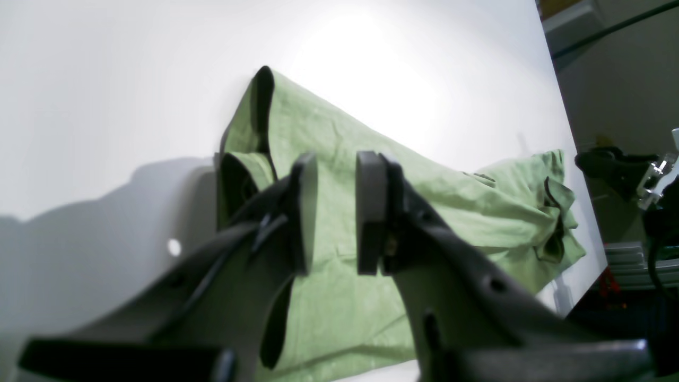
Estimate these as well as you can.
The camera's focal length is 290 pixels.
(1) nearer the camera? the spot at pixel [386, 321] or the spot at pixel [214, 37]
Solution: The spot at pixel [214, 37]
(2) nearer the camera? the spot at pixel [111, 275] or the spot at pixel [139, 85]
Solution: The spot at pixel [111, 275]
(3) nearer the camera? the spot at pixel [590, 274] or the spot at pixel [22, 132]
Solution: The spot at pixel [22, 132]
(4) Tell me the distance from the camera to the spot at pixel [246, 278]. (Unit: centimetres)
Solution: Approximately 7.4 cm
